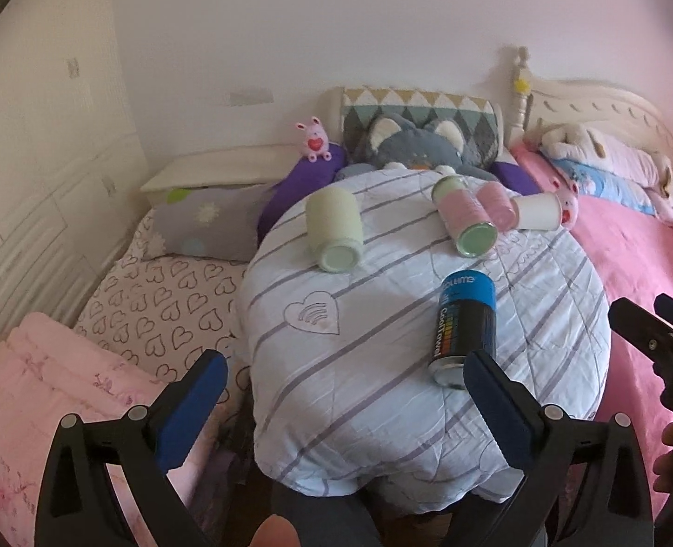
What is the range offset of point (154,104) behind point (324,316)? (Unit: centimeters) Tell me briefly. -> About 97.5 centimetres.
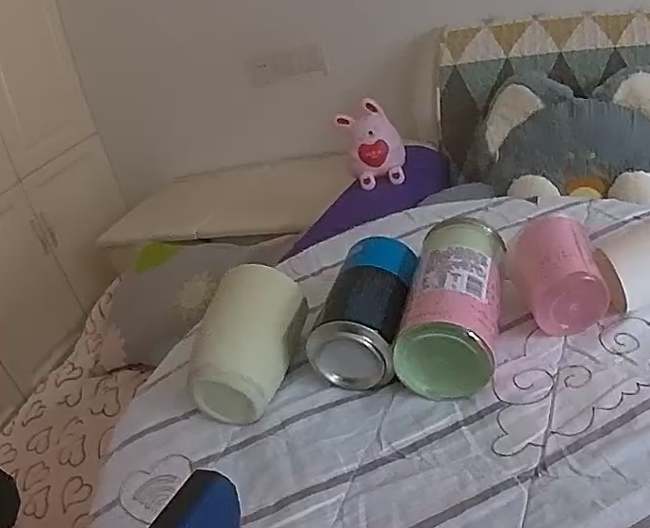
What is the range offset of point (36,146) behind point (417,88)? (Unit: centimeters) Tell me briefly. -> About 66.9 centimetres.
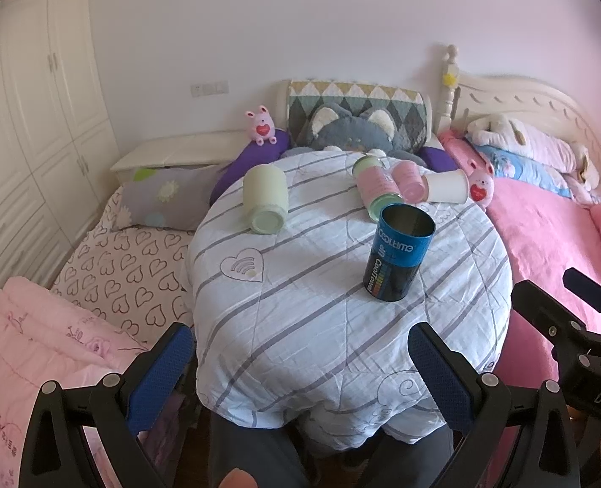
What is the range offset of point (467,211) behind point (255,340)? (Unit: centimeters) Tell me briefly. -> About 16.6 centimetres.
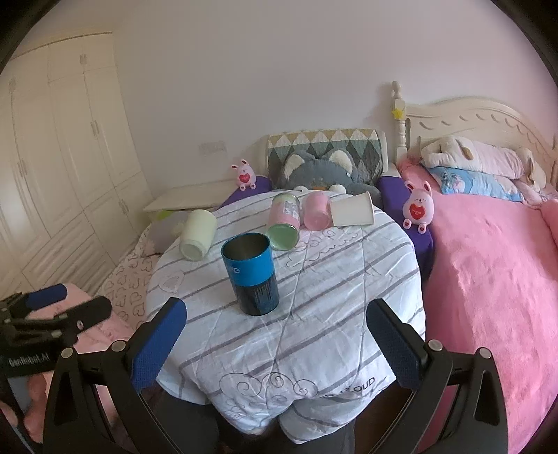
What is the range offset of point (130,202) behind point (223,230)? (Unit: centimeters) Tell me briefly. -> About 122.4 centimetres.
